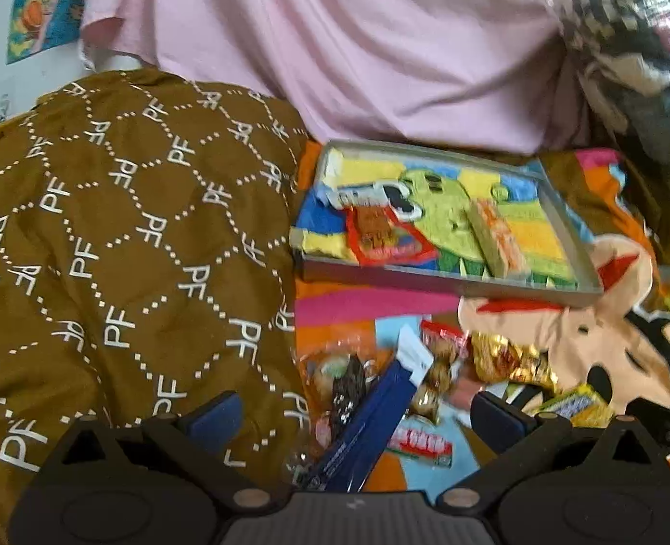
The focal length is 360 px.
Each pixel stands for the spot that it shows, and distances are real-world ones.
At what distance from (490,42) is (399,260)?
1.639ft

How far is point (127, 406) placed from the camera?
210mm

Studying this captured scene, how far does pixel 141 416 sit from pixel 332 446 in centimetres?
13.7

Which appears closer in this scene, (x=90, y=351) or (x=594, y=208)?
(x=90, y=351)

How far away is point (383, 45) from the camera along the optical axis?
1.615ft

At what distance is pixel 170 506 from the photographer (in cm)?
5.0

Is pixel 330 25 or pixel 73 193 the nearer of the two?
pixel 73 193

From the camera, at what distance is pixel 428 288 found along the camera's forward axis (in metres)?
0.35

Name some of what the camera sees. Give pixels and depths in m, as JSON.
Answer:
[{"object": "red packet", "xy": [383, 239], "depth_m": 0.371}, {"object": "tray", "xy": [441, 285], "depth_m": 0.346}]

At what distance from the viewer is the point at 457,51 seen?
20.12 inches

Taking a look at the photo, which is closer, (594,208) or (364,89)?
(594,208)

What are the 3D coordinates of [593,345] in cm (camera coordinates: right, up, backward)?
(28.3, -7.3, -31.0)

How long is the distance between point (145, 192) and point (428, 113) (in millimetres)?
460

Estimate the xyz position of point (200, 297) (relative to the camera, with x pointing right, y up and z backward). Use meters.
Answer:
(-0.105, -0.018, -0.266)

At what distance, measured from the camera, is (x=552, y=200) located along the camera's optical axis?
0.47 metres

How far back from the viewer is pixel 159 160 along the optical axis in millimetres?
326

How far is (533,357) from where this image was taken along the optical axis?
31.6cm

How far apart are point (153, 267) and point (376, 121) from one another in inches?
16.20
